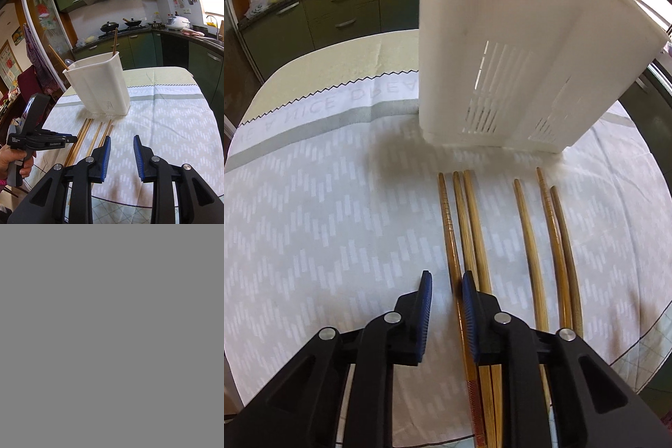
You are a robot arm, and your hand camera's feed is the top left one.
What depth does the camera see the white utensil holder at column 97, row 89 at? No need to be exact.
24 cm
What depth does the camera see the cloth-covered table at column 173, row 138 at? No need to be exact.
20 cm
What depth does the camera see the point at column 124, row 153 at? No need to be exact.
22 cm
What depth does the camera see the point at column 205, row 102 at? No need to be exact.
22 cm
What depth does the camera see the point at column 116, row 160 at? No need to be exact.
21 cm
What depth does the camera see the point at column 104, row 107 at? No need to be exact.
29 cm
